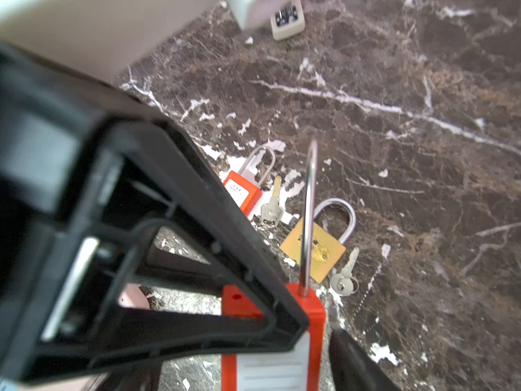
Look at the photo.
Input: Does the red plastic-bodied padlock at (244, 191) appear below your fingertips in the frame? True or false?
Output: false
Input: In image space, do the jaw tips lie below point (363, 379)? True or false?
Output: false
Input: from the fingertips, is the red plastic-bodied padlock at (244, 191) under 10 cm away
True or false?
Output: false
